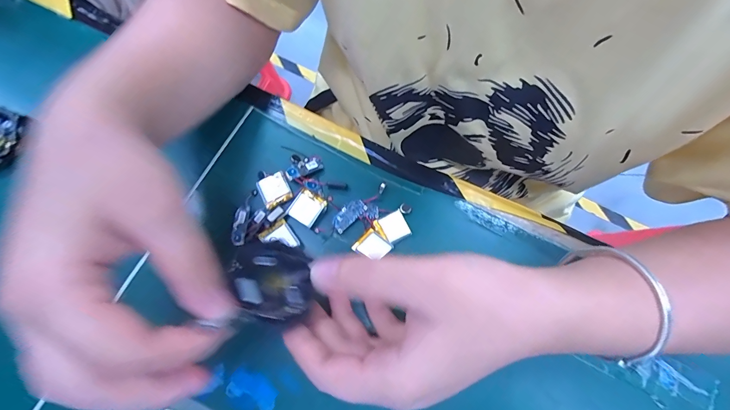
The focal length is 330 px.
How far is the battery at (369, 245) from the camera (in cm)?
23.5
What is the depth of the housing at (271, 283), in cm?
19.4
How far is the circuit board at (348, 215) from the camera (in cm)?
24.7
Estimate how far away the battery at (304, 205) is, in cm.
24.6
